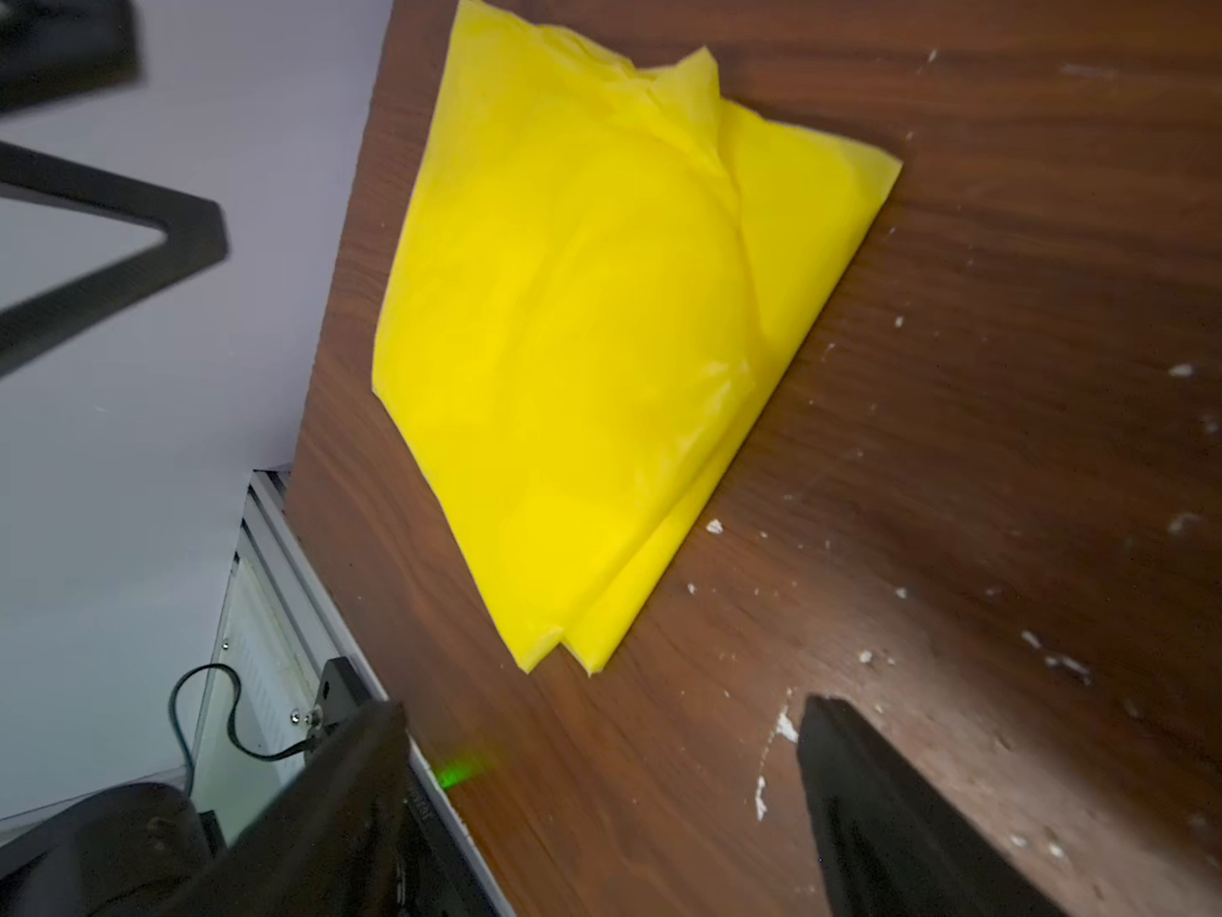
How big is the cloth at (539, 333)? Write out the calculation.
Physical span ≈ 18.7 cm
Edge pixels: (441, 505), (702, 49)
Span in the image = √((702 - 441)² + (505 - 49)²) = 525 px
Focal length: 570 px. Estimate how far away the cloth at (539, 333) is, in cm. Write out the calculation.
Depth = focal length · physical span / span in the image = 570 · 18.7 / 525 = 20.3 cm
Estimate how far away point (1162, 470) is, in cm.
10.9
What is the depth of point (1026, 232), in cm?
12.7
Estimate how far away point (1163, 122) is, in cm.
11.3
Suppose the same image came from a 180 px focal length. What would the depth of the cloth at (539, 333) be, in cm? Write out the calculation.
Depth = focal length · physical span / span in the image = 180 · 18.7 / 525 = 6.4 cm
